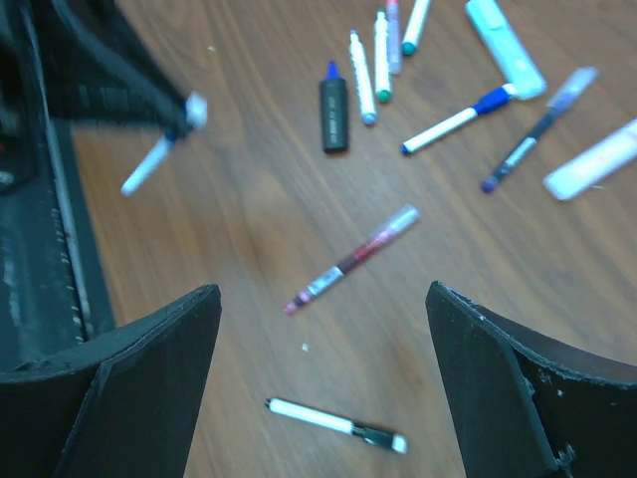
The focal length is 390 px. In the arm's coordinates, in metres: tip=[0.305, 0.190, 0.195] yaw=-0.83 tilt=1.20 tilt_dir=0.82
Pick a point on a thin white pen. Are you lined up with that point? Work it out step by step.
Thin white pen: pixel (356, 50)
Where the gripper would land, going straight down: (367, 335)
Offset right in the picture ≈ -0.001 m
Offset up in the picture ≈ 0.279 m
Picture right, in the arm's axes = (cos(yaw), sin(yaw)) = (cos(-0.83), sin(-0.83)) = (0.675, -0.738)
Picture up, in the arm's axes = (-sin(yaw), cos(yaw)) = (0.738, 0.675)
Move = offset right × picture right + offset up × picture up = -0.001 × (0.675, -0.738) + 0.279 × (0.738, 0.675) = (0.205, 0.189) m
New position = tip + move = (0.305, 0.190) + (0.205, 0.189) = (0.510, 0.379) m
Length of the move = √(0.205² + 0.189²) = 0.279 m
Lined up (within 0.02 m)? 0.279 ≥ 0.02, so no
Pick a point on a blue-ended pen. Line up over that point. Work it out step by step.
Blue-ended pen: pixel (494, 100)
Where the gripper would land, going straight down: (367, 335)
Offset right in the picture ≈ 0.118 m
Offset up in the picture ≈ 0.197 m
Picture right, in the arm's axes = (cos(yaw), sin(yaw)) = (cos(-0.83), sin(-0.83)) = (0.675, -0.738)
Picture up, in the arm's axes = (-sin(yaw), cos(yaw)) = (0.738, 0.675)
Move = offset right × picture right + offset up × picture up = 0.118 × (0.675, -0.738) + 0.197 × (0.738, 0.675) = (0.225, 0.046) m
New position = tip + move = (0.305, 0.190) + (0.225, 0.046) = (0.530, 0.236) m
Length of the move = √(0.225² + 0.046²) = 0.230 m
Lined up before moving (within 0.02 m)? 0.230 ≥ 0.02, so no
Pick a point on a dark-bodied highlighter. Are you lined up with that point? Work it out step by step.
Dark-bodied highlighter: pixel (332, 89)
Where the gripper would land, going straight down: (367, 335)
Offset right in the picture ≈ -0.024 m
Offset up in the picture ≈ 0.228 m
Picture right, in the arm's axes = (cos(yaw), sin(yaw)) = (cos(-0.83), sin(-0.83)) = (0.675, -0.738)
Picture up, in the arm's axes = (-sin(yaw), cos(yaw)) = (0.738, 0.675)
Move = offset right × picture right + offset up × picture up = -0.024 × (0.675, -0.738) + 0.228 × (0.738, 0.675) = (0.152, 0.172) m
New position = tip + move = (0.305, 0.190) + (0.152, 0.172) = (0.457, 0.362) m
Length of the move = √(0.152² + 0.172²) = 0.230 m
Lined up (within 0.02 m)? 0.230 ≥ 0.02, so no
